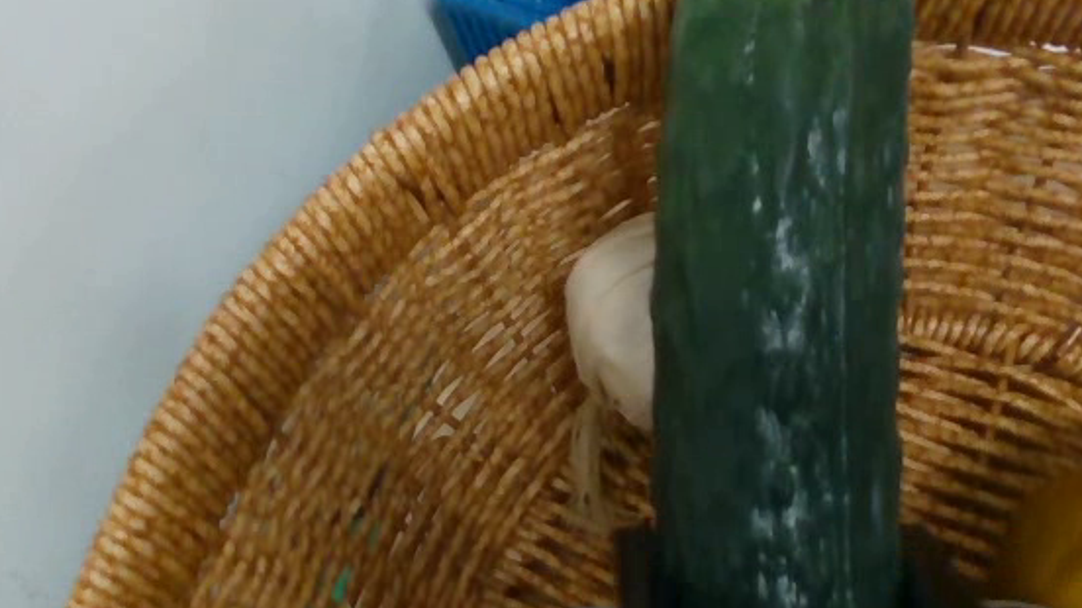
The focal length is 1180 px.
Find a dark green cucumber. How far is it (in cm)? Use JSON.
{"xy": [785, 379], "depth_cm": 15.9}
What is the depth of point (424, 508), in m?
0.246
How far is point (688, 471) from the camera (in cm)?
16.7
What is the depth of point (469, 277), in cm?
23.0
